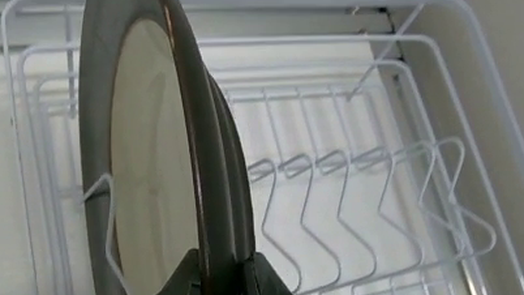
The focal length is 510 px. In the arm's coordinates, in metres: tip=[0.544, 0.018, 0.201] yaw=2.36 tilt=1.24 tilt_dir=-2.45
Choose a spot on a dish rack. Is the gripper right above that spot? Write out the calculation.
Dish rack: pixel (378, 214)
Spot straight below the gripper: (224, 262)
Error right in the image ≈ 0.184 m
Error up in the image ≈ 0.094 m
Image right, in the arm's axes = (cos(yaw), sin(yaw)) = (cos(2.36), sin(2.36)) = (-0.710, 0.704)
Image up, in the arm's axes = (-sin(yaw), cos(yaw)) = (-0.704, -0.710)
Move = error right × image right + error up × image up = 0.184 × (-0.710, 0.704) + 0.094 × (-0.704, -0.710) = (-0.197, 0.063) m
Target = tip + move = (0.544, 0.018) + (-0.197, 0.063) = (0.347, 0.081) m
Distance to move = √((-0.197)² + 0.063²) = 0.207 m
Lined up (within 0.02 m)? 0.207 ≥ 0.02, so no
